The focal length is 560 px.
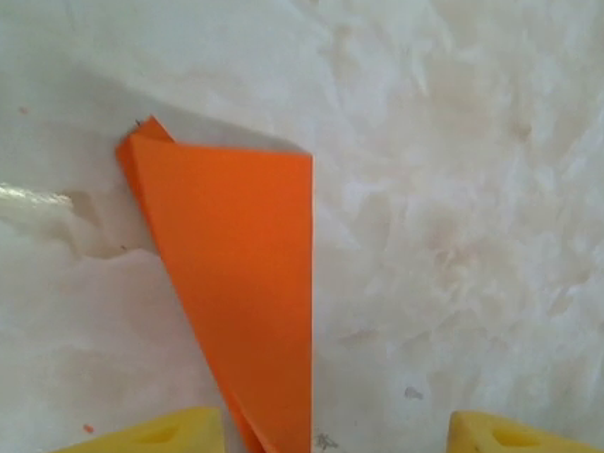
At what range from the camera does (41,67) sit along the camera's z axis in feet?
0.532

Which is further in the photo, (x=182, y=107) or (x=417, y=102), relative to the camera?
(x=417, y=102)

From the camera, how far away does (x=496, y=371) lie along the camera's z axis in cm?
30.5

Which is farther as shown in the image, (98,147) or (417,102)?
(417,102)

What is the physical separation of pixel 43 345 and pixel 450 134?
7.65 inches

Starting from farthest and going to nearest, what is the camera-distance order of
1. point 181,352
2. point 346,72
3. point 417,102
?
point 417,102, point 346,72, point 181,352

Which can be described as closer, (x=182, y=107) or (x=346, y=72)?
(x=182, y=107)

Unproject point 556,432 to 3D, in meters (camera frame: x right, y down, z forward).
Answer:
(0.167, 0.135, 0.351)

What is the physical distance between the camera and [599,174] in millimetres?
351

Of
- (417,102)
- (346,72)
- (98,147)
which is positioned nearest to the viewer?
(98,147)

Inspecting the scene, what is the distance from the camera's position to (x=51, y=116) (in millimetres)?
165

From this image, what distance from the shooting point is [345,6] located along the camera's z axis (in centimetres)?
22.1

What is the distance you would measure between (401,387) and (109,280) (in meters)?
0.149

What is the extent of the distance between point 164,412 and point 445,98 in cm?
18.2

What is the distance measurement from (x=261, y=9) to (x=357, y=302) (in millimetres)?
124

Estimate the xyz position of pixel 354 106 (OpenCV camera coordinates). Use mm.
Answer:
(22, -49, 229)

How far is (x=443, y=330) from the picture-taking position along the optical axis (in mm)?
275

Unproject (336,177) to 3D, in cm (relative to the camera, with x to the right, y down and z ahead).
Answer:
(1.4, -2.0, 22.8)

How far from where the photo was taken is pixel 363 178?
23.6cm

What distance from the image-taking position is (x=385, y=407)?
0.845 feet

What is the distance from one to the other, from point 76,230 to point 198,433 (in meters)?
0.110

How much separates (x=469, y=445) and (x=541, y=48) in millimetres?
279

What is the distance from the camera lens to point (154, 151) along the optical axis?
181 mm
